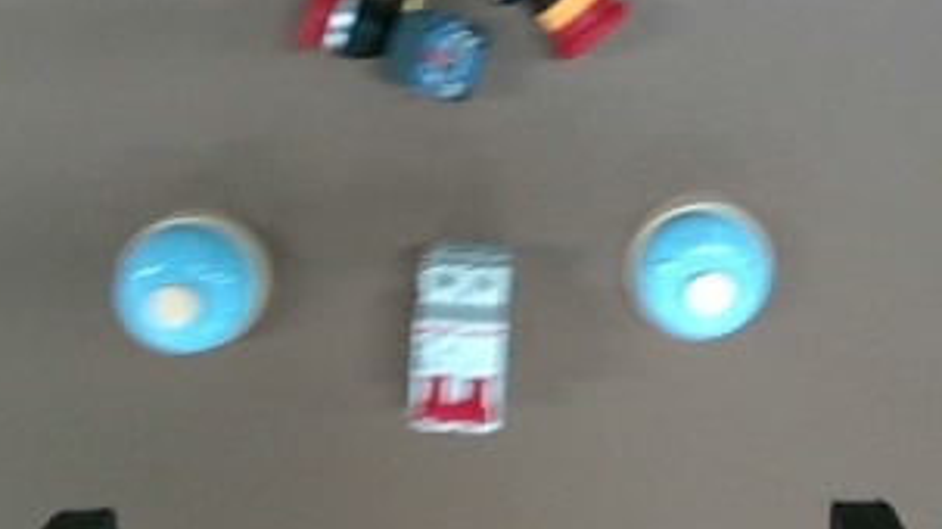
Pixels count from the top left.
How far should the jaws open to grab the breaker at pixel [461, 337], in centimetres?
4.2 centimetres

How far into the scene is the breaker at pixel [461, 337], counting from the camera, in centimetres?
50.5 centimetres

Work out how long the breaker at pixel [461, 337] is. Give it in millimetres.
78 millimetres

